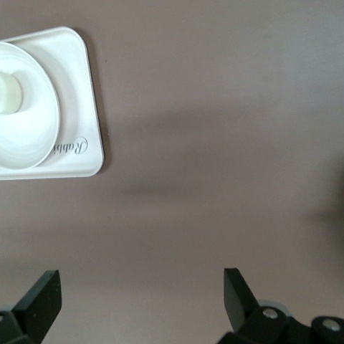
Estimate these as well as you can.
Q1. Find the distance between the plate located at [15, 137] and the camera. Use cm.
A1. 45.6 centimeters.

Q2. Find the distance between the spot at [71, 275] and the camera. Use cm.
A2. 51.6 centimeters.

Q3. Find the distance between the bun located at [4, 92] and the camera. Use cm.
A3. 39.8 centimeters.

Q4. Find the distance between the spot at [168, 152] and the camera. Use cm.
A4. 40.7 centimeters.

Q5. Find the distance between the spot at [116, 149] and the camera. Use cm.
A5. 42.5 centimeters.

